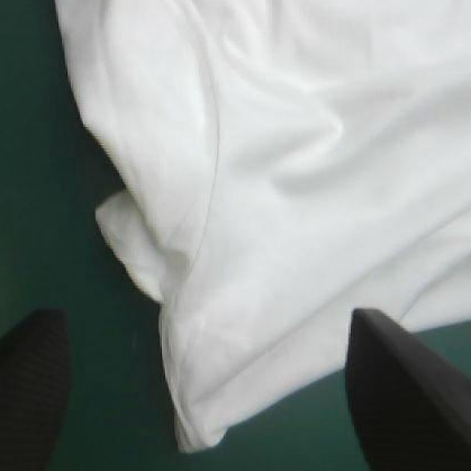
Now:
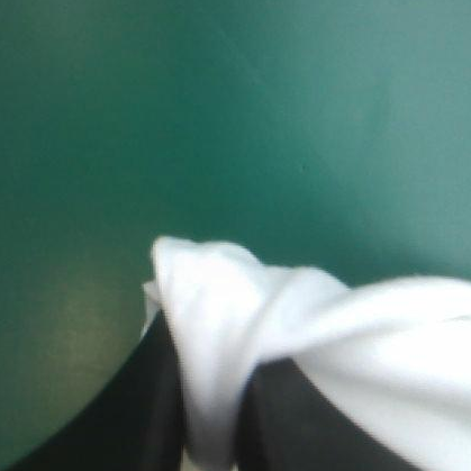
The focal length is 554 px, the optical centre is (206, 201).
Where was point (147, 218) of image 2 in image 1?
out of view
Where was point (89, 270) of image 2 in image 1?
out of view
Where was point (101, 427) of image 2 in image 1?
on the gripper
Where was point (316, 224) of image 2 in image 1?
out of view
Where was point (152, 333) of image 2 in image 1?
on the gripper
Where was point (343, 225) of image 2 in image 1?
out of view
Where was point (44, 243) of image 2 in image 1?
out of view
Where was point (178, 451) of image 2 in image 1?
on the gripper
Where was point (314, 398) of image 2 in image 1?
on the gripper
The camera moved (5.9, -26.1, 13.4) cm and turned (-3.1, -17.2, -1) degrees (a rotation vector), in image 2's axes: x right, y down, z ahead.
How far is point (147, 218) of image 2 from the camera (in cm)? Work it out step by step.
Same point in image 1: out of view, so can't triangulate
Depth: about 17.0 cm
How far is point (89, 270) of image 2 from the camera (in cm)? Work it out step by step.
Same point in image 1: out of view, so can't triangulate
Depth: about 17.5 cm
